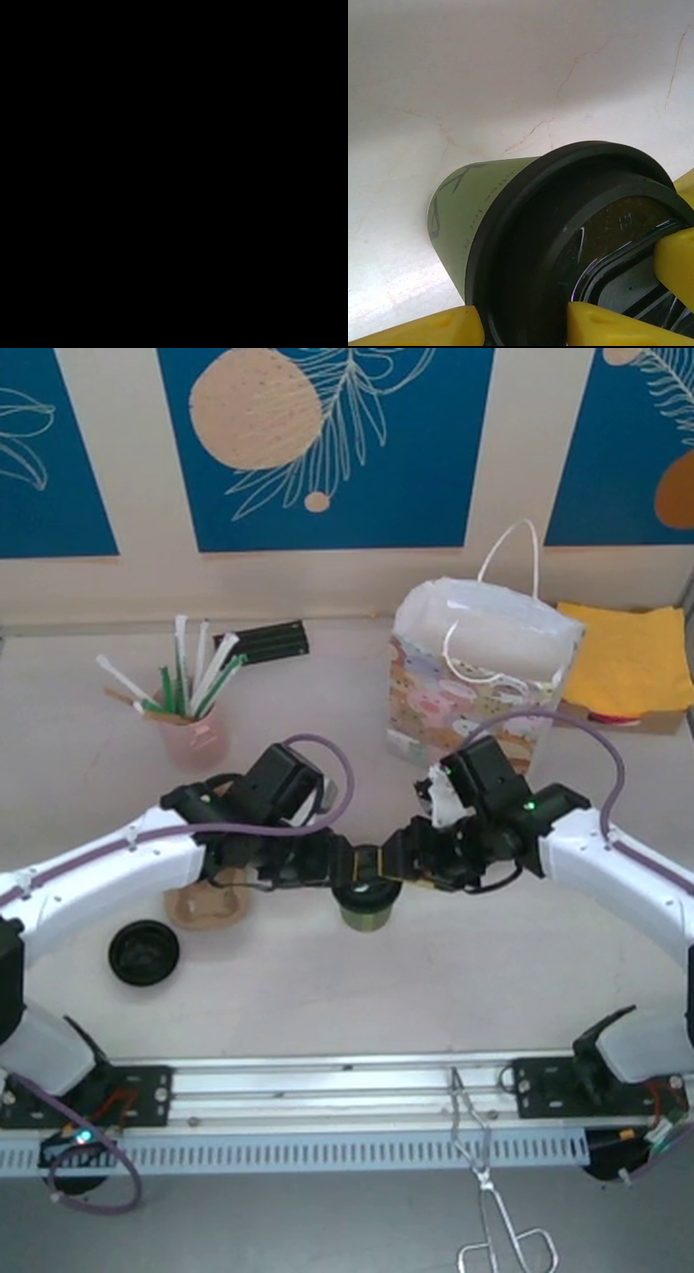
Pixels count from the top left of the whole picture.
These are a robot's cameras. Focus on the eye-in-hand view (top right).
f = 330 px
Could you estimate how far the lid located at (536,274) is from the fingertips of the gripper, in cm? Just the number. 1.9
